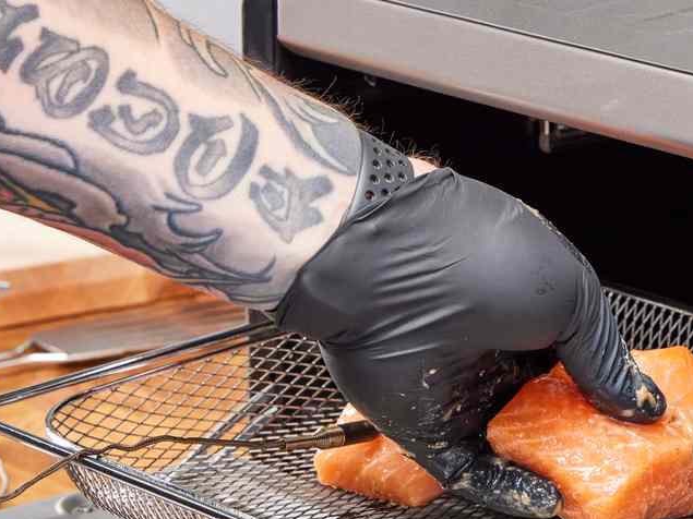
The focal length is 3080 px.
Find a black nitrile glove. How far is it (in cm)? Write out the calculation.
Position in the image: (457, 324)
Edges: (346, 222), (654, 419)
Apparent size = sqrt((654 - 346)^2 + (419 - 222)^2) = 366 px
Actual size: about 14.2 cm
Distance from the camera = focal length * actual size / apparent size = 3080 * 14.2 / 366 = 119.5 cm
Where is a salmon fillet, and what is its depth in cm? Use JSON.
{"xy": [629, 455], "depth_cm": 124.0}
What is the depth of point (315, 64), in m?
1.382
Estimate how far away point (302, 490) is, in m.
1.318
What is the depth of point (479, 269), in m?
1.191
